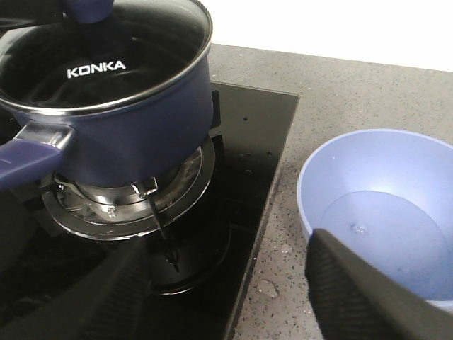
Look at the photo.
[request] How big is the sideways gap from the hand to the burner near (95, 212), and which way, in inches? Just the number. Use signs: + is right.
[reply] -4.8
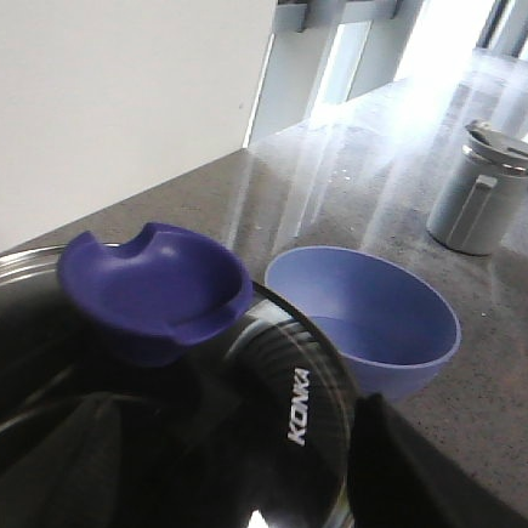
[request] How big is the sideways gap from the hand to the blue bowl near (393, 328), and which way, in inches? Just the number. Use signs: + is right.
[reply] +5.4
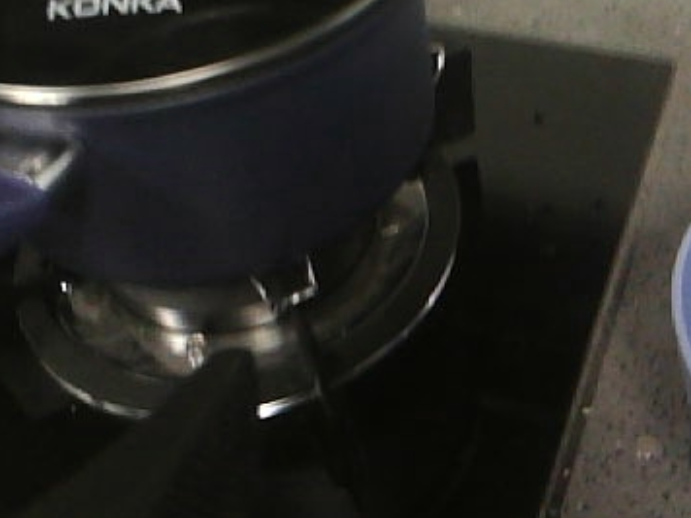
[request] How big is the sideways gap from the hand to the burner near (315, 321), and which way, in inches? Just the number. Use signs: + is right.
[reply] -2.4
